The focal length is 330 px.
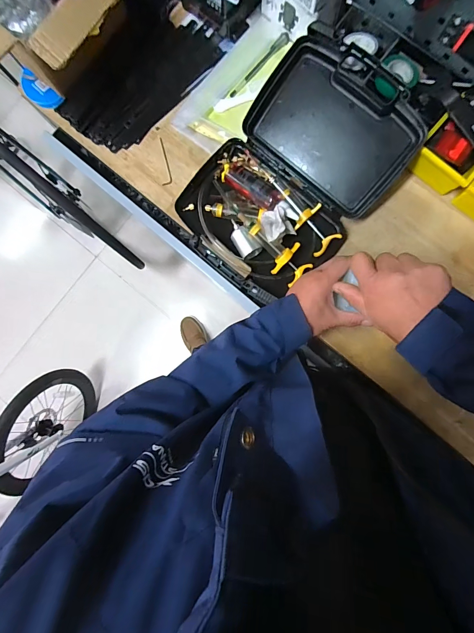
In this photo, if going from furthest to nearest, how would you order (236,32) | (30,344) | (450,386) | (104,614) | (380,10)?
1. (30,344)
2. (236,32)
3. (380,10)
4. (450,386)
5. (104,614)

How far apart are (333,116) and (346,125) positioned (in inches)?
1.08

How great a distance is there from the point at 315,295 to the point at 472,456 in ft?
1.394

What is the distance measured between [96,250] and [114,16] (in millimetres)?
970

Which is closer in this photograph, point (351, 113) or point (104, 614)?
point (104, 614)

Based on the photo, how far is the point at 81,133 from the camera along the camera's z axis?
610 mm

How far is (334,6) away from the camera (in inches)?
21.39

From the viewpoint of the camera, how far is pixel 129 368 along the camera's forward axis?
154.6 cm

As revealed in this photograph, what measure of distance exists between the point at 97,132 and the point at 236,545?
0.699 metres

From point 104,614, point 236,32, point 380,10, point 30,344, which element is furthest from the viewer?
point 30,344

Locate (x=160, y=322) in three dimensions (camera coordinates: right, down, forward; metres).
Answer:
(-0.366, 0.027, 1.560)

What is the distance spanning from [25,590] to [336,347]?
1.728 feet

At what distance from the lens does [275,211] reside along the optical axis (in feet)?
1.779

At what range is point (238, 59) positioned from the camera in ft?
1.987

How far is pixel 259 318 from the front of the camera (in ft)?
1.530

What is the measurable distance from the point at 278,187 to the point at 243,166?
0.252 feet

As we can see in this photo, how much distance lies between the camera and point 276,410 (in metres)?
0.357

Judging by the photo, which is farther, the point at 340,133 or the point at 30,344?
the point at 30,344

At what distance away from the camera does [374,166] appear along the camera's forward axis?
0.567 metres

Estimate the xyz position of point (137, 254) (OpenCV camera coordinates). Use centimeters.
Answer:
(-44.8, -28.0, 147.5)

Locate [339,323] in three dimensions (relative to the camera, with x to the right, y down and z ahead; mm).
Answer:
(148, 10, 473)

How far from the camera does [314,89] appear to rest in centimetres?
55.7

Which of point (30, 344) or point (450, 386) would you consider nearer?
point (450, 386)
